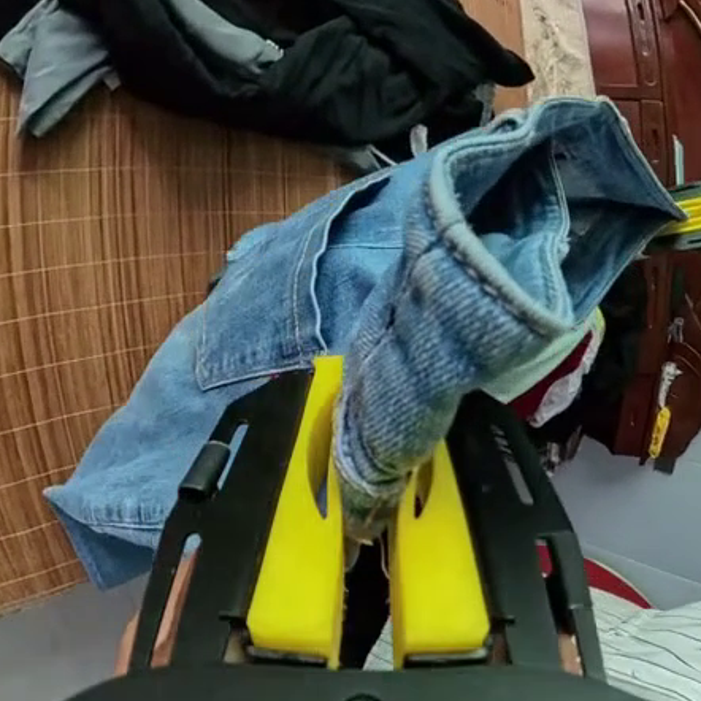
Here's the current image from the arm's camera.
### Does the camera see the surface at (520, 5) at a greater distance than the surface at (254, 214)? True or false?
true

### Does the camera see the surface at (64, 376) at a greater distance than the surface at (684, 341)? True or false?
false

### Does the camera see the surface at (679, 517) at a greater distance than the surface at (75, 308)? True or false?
true

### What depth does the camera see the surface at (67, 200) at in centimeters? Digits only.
67.3

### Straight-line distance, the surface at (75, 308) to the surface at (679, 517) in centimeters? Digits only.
340.4

